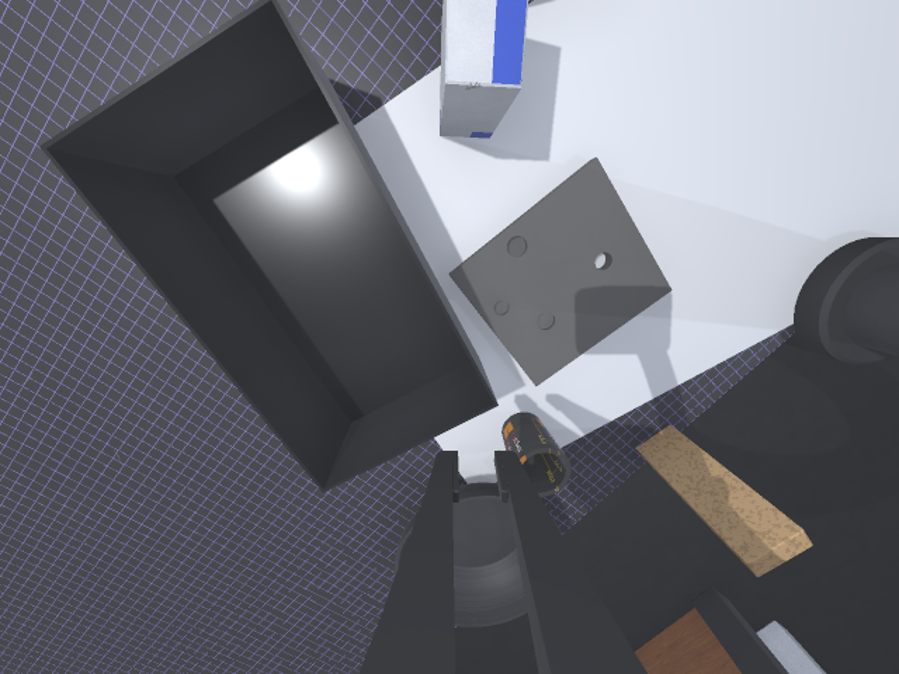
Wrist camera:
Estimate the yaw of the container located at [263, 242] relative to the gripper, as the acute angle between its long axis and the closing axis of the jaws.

Around 62 deg.

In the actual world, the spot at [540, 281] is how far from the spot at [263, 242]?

Around 18cm.

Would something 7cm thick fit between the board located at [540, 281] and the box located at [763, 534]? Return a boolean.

True

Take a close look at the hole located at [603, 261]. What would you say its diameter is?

Around 1cm.

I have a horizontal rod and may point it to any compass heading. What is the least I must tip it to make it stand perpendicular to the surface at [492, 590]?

Around 36 deg.

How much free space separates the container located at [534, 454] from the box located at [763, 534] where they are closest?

Around 8cm.

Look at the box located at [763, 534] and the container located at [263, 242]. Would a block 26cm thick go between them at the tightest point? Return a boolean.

False

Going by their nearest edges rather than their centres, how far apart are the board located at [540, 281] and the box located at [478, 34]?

Around 5cm.

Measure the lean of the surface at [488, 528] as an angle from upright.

Around 90 deg.

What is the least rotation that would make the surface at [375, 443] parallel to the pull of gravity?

Around 0 deg.

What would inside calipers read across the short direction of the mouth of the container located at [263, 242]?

Around 11cm.

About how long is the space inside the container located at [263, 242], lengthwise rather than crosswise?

Around 19cm.

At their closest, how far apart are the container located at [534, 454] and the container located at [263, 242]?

Around 5cm.

